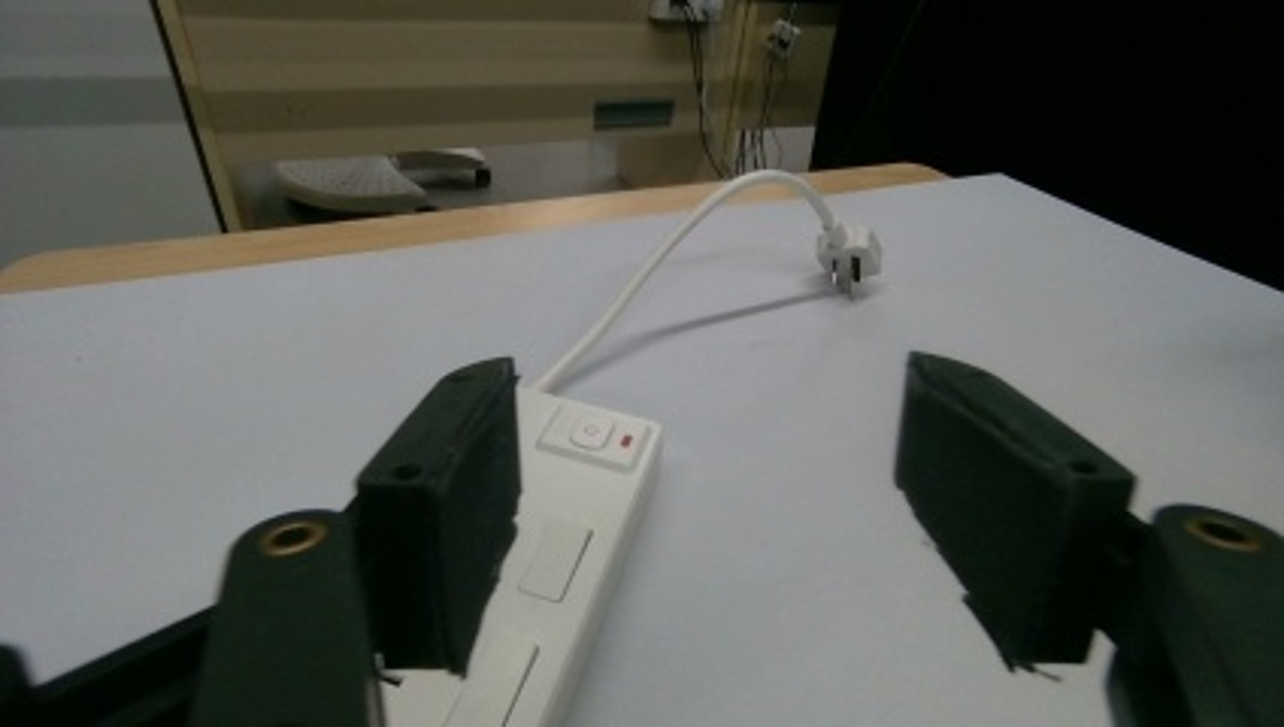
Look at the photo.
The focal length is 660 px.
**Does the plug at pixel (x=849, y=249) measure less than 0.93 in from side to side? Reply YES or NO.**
NO

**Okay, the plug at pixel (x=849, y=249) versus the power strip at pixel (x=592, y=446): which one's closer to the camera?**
the power strip

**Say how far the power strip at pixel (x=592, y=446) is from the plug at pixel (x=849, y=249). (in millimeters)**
234 mm

